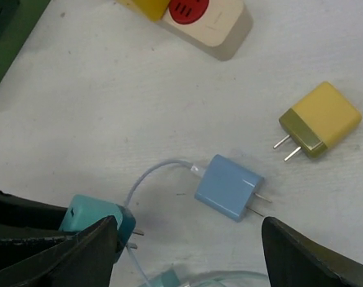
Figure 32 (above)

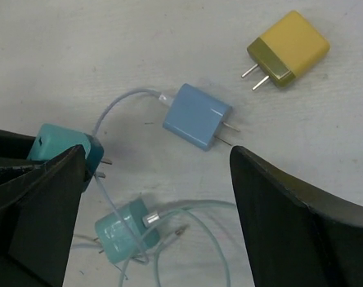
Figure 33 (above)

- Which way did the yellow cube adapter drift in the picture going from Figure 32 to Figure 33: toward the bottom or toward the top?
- toward the top
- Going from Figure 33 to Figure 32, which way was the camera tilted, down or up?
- up
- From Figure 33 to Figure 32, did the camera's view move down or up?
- up
